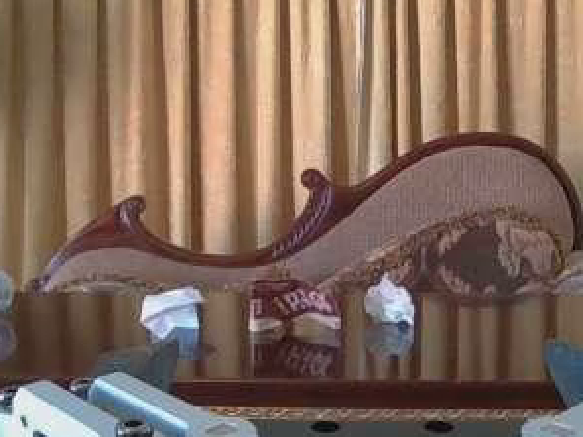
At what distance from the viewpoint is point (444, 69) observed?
2864 mm

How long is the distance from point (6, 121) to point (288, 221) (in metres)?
1.162

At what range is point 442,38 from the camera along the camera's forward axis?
285.3 centimetres

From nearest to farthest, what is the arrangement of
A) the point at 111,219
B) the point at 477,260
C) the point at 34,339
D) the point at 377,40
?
the point at 34,339, the point at 477,260, the point at 111,219, the point at 377,40

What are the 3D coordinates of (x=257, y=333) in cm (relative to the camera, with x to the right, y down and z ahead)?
(-4.0, 13.8, 94.1)

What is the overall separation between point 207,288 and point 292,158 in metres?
0.817

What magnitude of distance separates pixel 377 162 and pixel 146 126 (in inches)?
34.94

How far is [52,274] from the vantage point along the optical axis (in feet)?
7.989

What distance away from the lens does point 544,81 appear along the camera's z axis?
111.20 inches

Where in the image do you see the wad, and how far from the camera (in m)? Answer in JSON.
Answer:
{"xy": [172, 312], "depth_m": 0.952}

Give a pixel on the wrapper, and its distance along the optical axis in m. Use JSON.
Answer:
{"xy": [290, 304], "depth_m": 0.962}

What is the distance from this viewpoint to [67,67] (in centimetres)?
297.4

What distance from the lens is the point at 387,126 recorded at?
9.387 ft

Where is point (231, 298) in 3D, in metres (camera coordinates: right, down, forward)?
(-0.085, 0.113, 1.120)

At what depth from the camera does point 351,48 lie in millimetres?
2841

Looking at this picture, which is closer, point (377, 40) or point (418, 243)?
point (418, 243)

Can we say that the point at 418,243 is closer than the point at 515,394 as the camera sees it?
No

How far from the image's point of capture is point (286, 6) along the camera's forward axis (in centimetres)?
287.8

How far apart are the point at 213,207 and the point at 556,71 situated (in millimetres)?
1390
